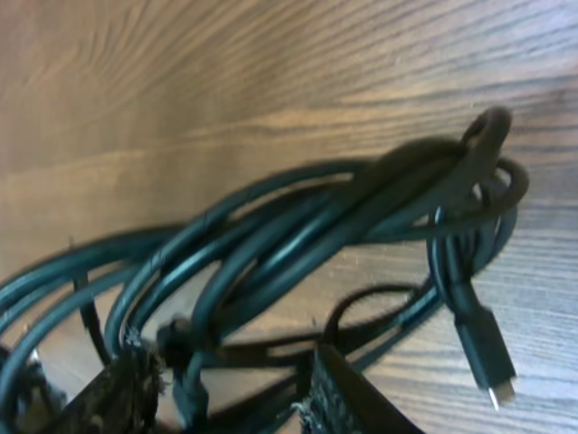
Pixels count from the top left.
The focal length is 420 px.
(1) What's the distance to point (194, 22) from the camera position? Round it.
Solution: 0.32 metres
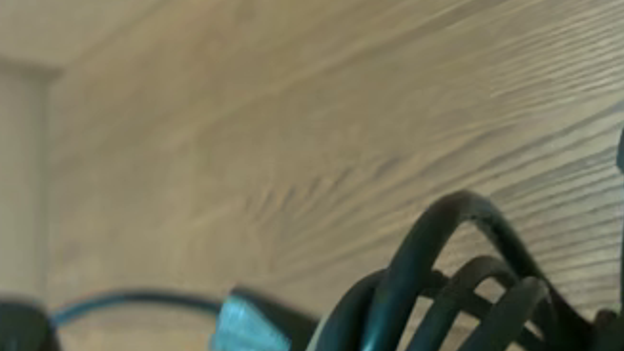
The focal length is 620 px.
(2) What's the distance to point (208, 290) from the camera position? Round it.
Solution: 0.62 metres
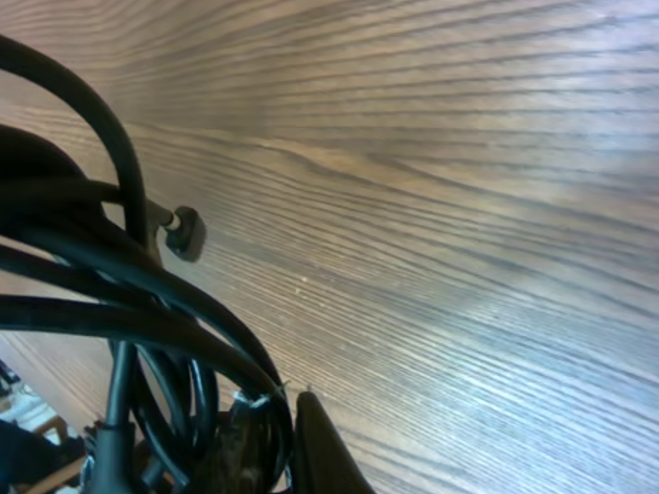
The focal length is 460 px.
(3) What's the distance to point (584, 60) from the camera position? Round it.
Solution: 0.19 metres
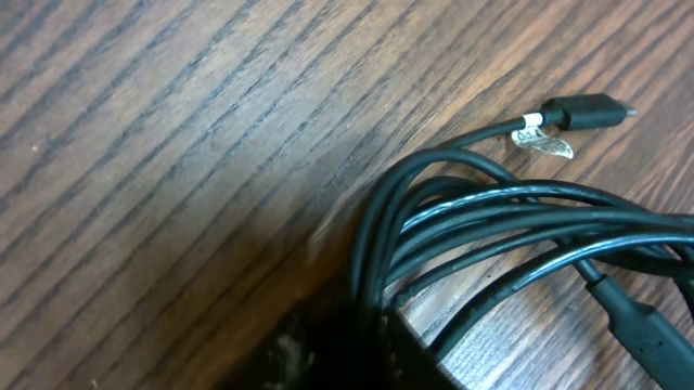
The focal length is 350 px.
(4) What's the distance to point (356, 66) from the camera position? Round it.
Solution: 0.10 metres
